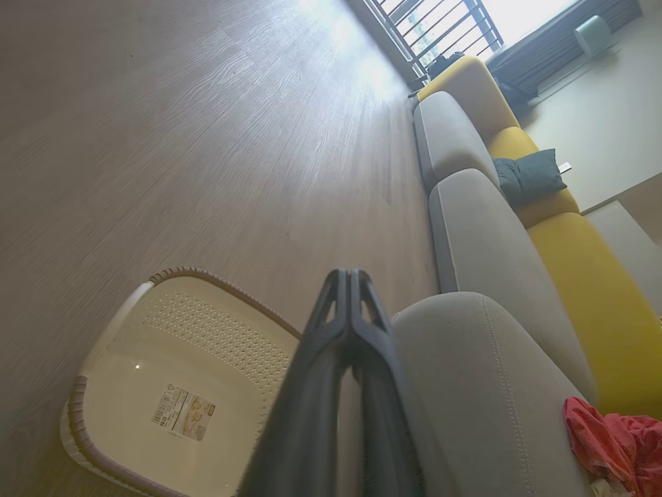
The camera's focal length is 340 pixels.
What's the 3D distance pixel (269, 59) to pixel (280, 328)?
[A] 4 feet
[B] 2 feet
[A]
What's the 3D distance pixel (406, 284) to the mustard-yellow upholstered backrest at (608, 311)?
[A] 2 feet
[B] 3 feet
[B]
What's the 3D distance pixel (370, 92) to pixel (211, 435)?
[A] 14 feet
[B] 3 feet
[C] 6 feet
[C]
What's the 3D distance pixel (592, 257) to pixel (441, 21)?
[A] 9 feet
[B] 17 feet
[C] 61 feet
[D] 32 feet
[A]
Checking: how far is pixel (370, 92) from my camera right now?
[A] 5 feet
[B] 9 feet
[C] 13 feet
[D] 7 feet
[D]
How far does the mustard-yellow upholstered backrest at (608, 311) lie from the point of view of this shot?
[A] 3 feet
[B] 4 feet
[B]
